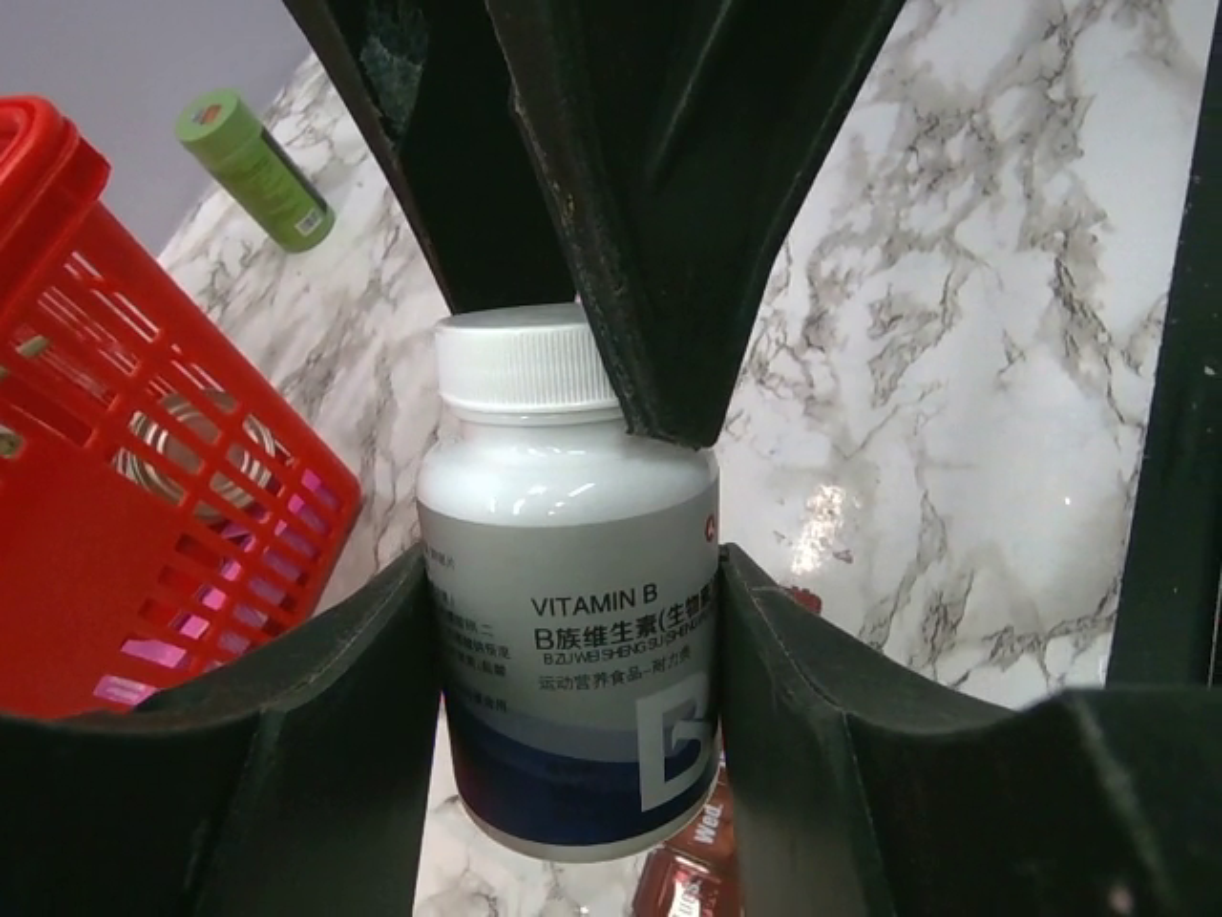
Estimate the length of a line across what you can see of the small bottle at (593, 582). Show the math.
Real size ≈ 4.4 cm
Edge pixels: (433, 584), (715, 582)
Size in the image = sqrt((715 - 433)^2 + (584 - 582)^2) = 282 px
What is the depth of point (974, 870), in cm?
4.6
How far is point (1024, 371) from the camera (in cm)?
35.7
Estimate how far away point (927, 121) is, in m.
0.445
